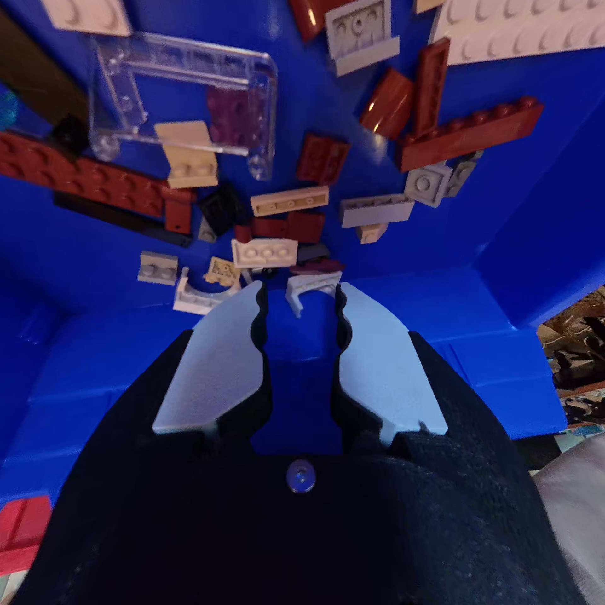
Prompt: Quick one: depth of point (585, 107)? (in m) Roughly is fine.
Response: 0.10 m

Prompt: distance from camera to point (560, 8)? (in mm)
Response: 71 mm

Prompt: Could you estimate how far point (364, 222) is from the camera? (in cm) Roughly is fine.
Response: 12 cm

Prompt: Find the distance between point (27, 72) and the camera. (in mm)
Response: 67 mm

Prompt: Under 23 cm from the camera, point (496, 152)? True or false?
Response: true

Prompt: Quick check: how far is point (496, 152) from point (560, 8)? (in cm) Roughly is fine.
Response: 4 cm

